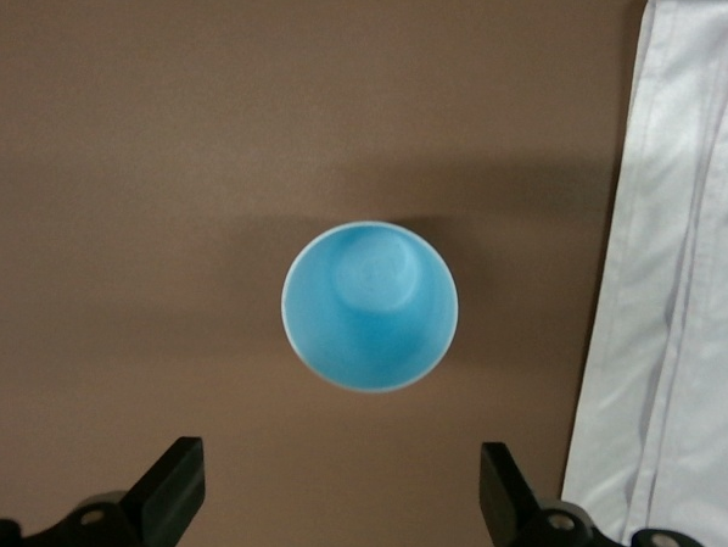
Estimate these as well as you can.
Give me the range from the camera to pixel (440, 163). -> 272 millimetres
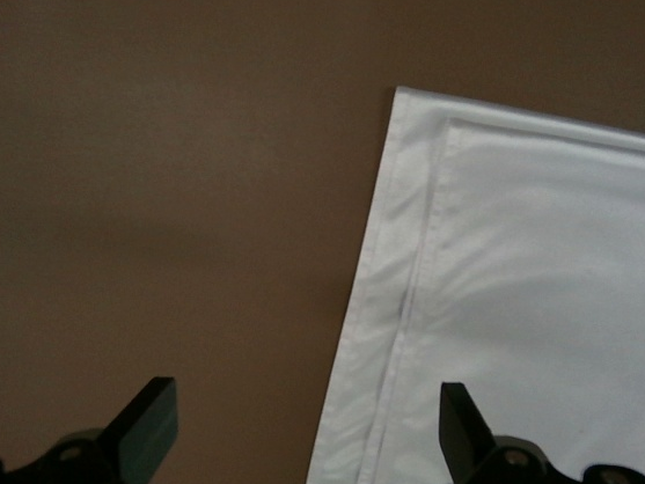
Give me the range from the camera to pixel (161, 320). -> 381 millimetres
